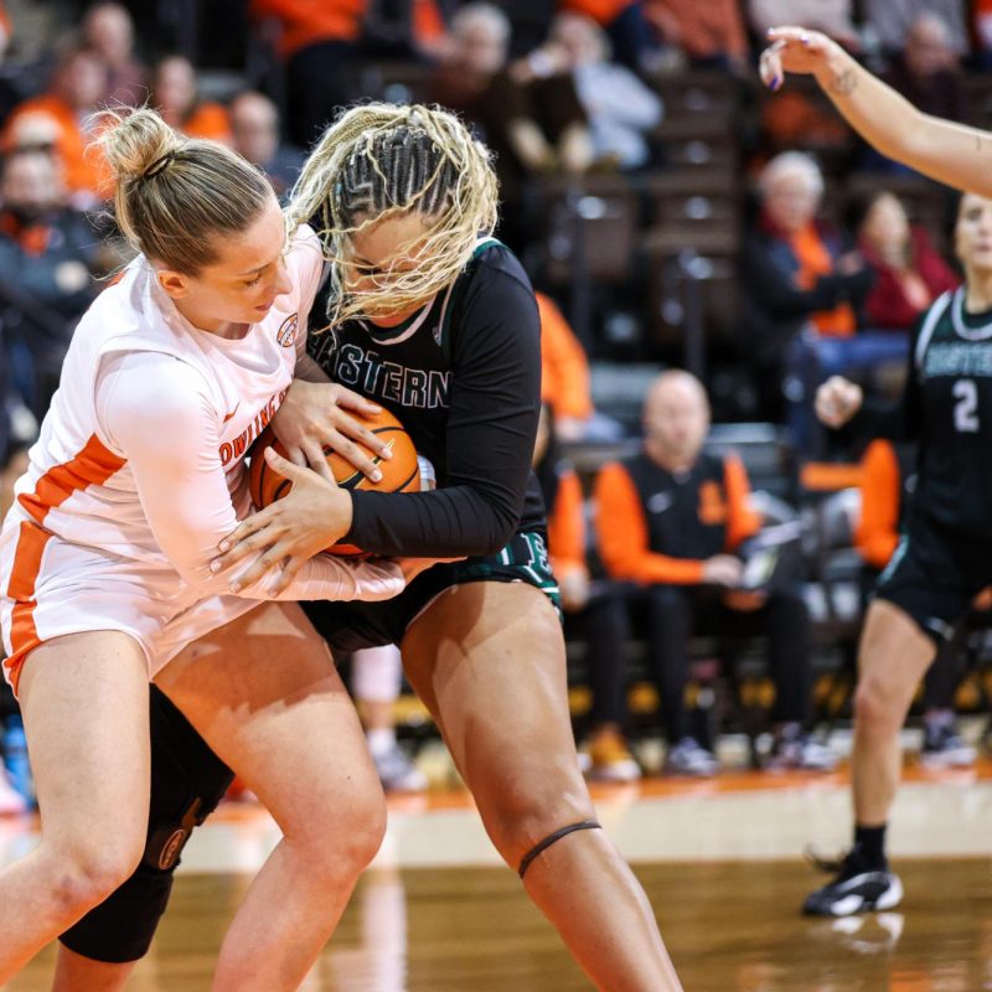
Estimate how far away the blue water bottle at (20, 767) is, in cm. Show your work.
Edges: (13, 714), (27, 807)
Actual span across the view ≈ 35.4 cm
Apparent span = √((27 − 13)² + (807 − 714)²) = 94 px
Focal length ≈ 3870 px
Distance = focal length × actual span / apparent span = 3870 × 35.4 / 94 = 1457.4 cm
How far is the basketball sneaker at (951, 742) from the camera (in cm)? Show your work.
Edges: (920, 753), (976, 753)
Actual span across the view ≈ 22.7 cm
Apparent span = 976 − 920 = 56 px
Distance = focal length × actual span / apparent span = 3870 × 22.7 / 56 = 1568.7 cm
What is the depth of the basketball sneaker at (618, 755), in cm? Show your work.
Edges: (614, 728), (614, 783)
Actual span across the view ≈ 21.3 cm
Apparent span = 783 − 728 = 55 px
Distance = focal length × actual span / apparent span = 3870 × 21.3 / 55 = 1498.7 cm
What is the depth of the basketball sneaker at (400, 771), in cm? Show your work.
Edges: (395, 744), (417, 792)
Actual span across the view ≈ 19.9 cm
Apparent span = √((417 − 395)² + (792 − 744)²) = 53 px
Distance = focal length × actual span / apparent span = 3870 × 19.9 / 53 = 1453.1 cm
